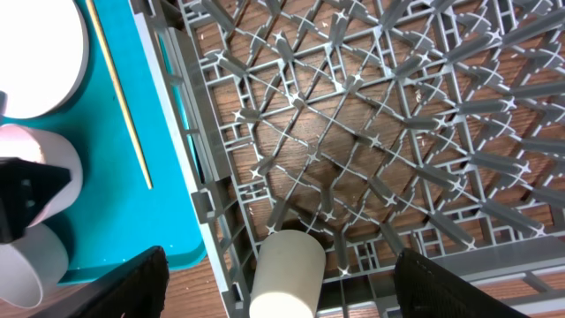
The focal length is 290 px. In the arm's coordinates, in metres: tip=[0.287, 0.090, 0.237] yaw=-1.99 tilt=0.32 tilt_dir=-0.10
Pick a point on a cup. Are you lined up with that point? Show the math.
Cup: pixel (287, 287)
Going straight down, the gripper lands at: (303, 163)
Offset right in the image ~ -0.010 m
Offset up in the image ~ -0.095 m
Image right, in the arm's axes = (cos(yaw), sin(yaw)) = (cos(-1.99), sin(-1.99)) = (-0.407, -0.913)
Image up, in the arm's axes = (-sin(yaw), cos(yaw)) = (0.913, -0.407)
Move = offset right * image right + offset up * image up = -0.010 * (-0.407, -0.913) + (-0.095) * (0.913, -0.407) = (-0.083, 0.048) m
Goal = tip + move = (0.287, 0.090) + (-0.083, 0.048) = (0.204, 0.138) m
Distance to move = sqrt((-0.083)**2 + 0.048**2) = 0.096 m
Lined up (within 0.02 m)? 0.096 >= 0.02, so no
